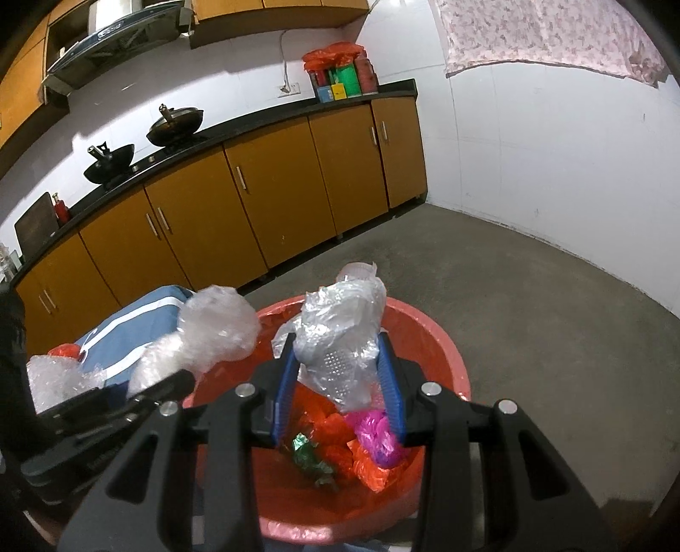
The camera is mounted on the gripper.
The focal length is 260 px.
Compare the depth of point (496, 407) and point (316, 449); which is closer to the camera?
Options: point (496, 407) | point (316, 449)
point (496, 407)
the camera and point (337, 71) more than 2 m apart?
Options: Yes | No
No
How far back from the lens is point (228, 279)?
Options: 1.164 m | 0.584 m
1.164 m
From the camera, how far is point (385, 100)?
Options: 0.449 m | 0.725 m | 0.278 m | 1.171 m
1.171 m
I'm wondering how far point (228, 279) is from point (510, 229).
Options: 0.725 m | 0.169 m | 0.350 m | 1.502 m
1.502 m
